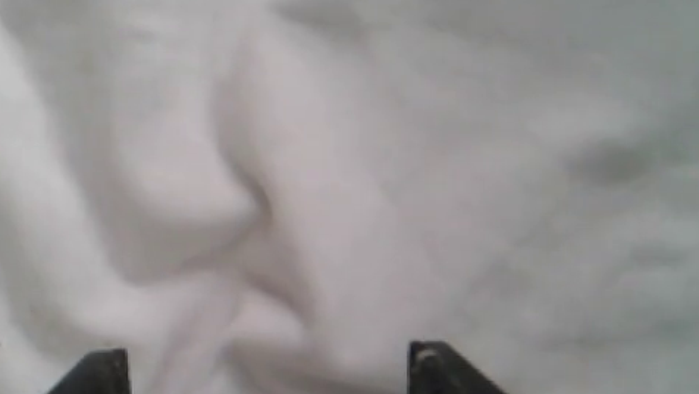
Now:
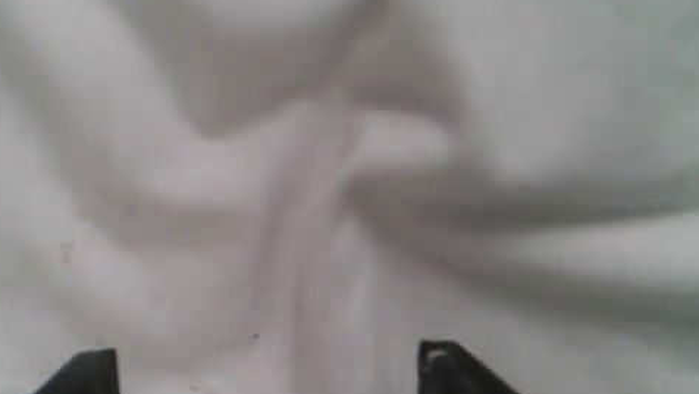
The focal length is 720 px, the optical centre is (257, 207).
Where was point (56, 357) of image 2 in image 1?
out of view
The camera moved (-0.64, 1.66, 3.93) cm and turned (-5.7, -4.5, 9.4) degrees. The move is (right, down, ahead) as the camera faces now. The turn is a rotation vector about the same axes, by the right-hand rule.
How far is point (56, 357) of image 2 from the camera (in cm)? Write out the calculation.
Same point in image 1: out of view, so can't triangulate
Estimated depth ≈ 17.3 cm
